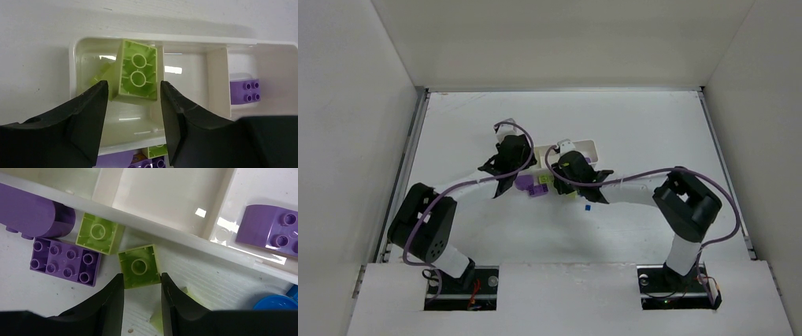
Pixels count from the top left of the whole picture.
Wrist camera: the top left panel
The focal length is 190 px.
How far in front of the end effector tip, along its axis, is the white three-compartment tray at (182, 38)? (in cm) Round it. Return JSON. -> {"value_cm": 6}
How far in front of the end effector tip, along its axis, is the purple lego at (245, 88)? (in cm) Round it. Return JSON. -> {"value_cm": 6}
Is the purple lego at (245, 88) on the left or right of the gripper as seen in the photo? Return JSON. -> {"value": "right"}
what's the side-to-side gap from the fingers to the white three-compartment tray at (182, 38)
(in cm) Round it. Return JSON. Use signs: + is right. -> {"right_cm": 4}
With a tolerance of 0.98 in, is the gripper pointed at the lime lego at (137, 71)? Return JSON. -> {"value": true}
